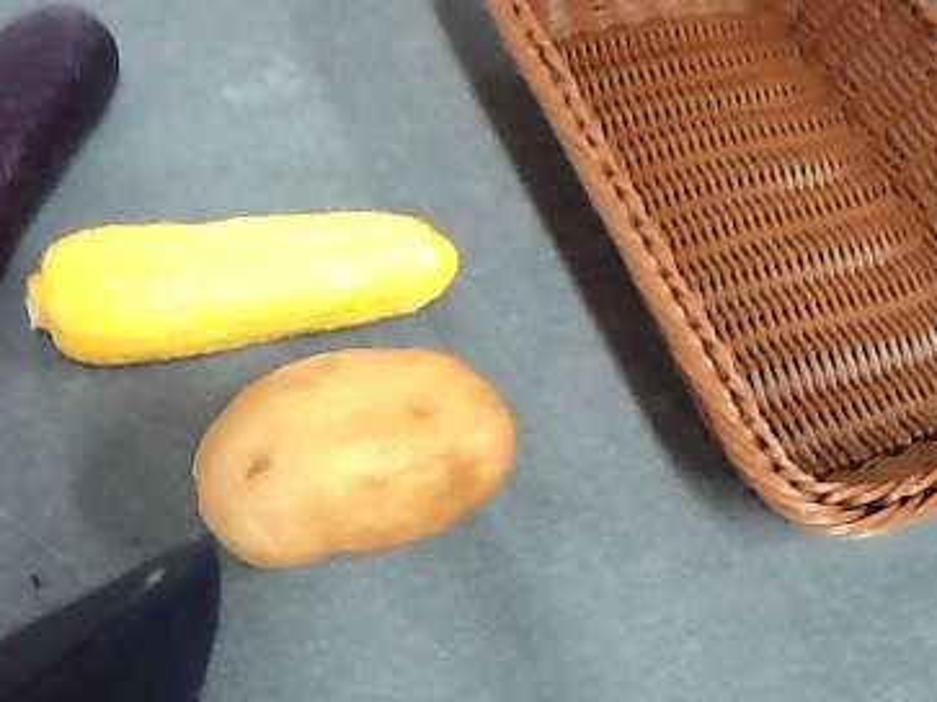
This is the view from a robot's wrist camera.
### How far from the tips of my gripper is the potato?
(A) 20.7 centimetres
(B) 42.4 centimetres
(C) 86.5 centimetres
(D) 176.7 centimetres
A

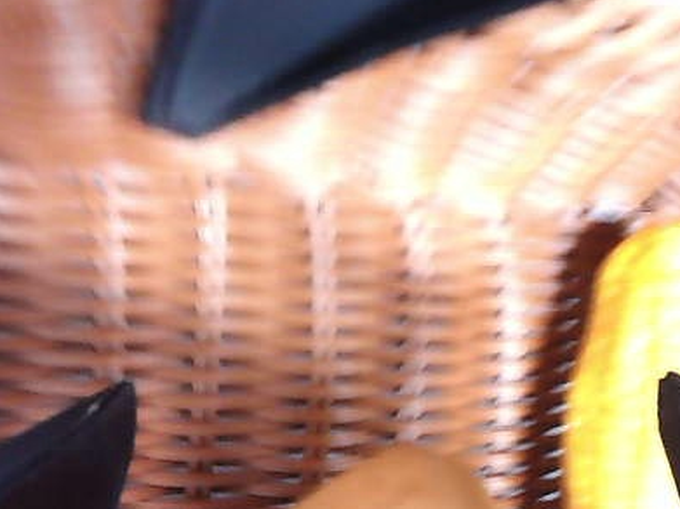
### How far from the tips of my gripper is the corn at <666, 310>?
(A) 9.8 centimetres
(B) 17.5 centimetres
(C) 31.3 centimetres
(D) 56.0 centimetres
A

